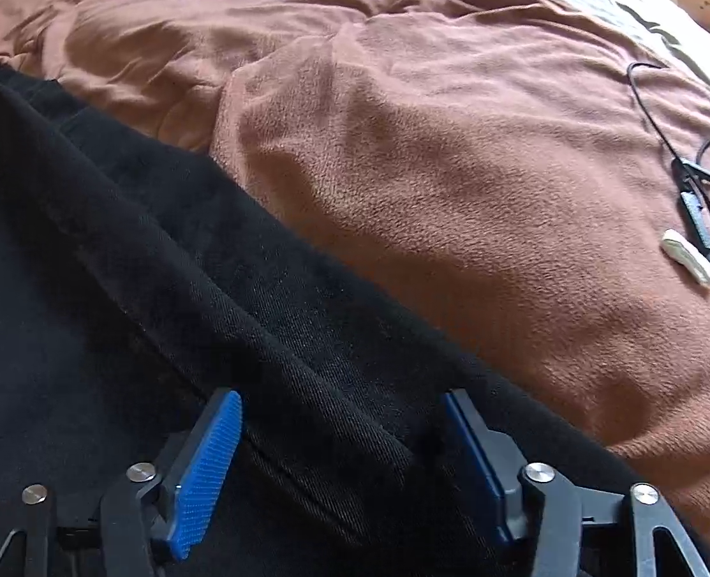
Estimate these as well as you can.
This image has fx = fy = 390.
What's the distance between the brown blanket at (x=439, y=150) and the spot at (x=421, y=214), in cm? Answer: 3.8 centimetres
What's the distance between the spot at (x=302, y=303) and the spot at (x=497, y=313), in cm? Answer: 7.0 centimetres
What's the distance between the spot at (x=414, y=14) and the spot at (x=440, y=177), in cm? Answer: 19.6 centimetres
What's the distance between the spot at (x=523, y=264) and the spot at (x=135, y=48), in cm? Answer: 30.6 centimetres
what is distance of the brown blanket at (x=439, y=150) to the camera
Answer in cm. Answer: 17.4 centimetres
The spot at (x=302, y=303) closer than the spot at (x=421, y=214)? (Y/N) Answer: Y
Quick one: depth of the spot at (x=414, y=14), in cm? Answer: 26.5 centimetres
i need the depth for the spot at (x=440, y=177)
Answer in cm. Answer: 16.8 centimetres
